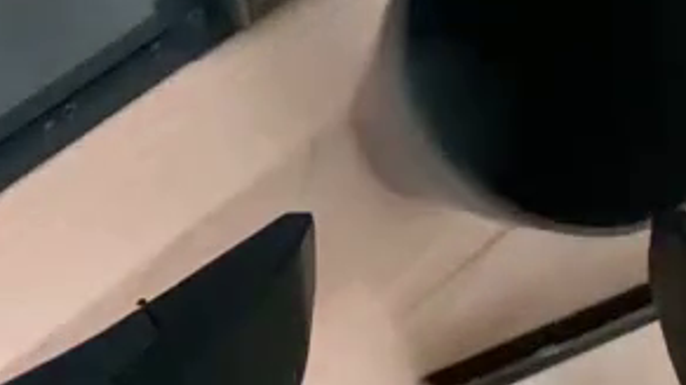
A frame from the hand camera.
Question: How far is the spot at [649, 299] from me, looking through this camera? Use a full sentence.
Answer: From where the picture was taken, the spot at [649, 299] is about 26.8 centimetres away.

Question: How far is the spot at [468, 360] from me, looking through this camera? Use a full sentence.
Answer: From where the picture was taken, the spot at [468, 360] is about 26.6 centimetres away.

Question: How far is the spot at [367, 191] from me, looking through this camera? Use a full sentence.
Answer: From where the picture was taken, the spot at [367, 191] is about 26.3 centimetres away.

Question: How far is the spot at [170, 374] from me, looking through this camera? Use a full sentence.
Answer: From where the picture was taken, the spot at [170, 374] is about 6.4 centimetres away.

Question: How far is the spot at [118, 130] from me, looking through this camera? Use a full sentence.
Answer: From where the picture was taken, the spot at [118, 130] is about 25.6 centimetres away.

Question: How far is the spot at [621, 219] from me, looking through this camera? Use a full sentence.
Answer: From where the picture was taken, the spot at [621, 219] is about 14.5 centimetres away.

